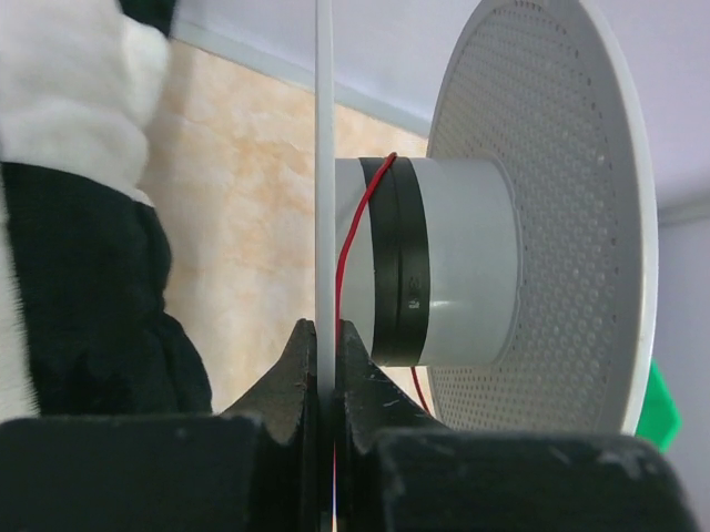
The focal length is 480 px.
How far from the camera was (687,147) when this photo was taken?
25.77 inches

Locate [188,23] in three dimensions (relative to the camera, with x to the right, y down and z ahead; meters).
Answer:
(-0.157, -0.227, 0.439)

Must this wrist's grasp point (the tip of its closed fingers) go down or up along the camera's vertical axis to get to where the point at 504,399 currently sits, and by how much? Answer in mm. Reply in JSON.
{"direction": "down", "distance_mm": 23}

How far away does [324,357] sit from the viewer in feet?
0.335

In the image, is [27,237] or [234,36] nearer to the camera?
[27,237]

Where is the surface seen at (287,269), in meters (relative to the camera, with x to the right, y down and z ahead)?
(-0.063, 0.004, 0.446)

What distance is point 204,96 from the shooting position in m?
0.429

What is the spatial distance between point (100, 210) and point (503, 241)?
0.185m

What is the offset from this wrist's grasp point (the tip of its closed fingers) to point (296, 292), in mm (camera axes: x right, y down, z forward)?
(-47, 5, 298)

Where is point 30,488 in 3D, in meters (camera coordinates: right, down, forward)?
(-0.021, 0.014, 0.029)

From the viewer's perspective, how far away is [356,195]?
0.155 m

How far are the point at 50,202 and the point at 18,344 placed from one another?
0.199 feet

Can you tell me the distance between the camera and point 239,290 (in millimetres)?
416

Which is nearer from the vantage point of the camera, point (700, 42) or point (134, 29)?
point (134, 29)

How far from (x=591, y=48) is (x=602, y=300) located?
2.26 inches

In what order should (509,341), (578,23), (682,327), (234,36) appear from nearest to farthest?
(578,23), (509,341), (234,36), (682,327)

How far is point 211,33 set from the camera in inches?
17.75

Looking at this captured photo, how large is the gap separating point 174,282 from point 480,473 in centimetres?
38.7

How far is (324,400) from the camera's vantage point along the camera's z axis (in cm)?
8.7

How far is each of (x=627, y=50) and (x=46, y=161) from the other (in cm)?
51.9

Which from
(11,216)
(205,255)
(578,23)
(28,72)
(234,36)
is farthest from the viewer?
(234,36)

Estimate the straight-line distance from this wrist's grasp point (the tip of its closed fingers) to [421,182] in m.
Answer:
0.056

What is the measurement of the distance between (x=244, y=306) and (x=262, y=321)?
2.1 centimetres

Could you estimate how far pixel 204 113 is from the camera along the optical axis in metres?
0.427

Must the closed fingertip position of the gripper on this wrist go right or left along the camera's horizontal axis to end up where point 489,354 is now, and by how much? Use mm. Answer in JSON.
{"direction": "right", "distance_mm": 53}

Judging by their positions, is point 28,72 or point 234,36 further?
point 234,36

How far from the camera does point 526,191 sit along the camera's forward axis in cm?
14.2
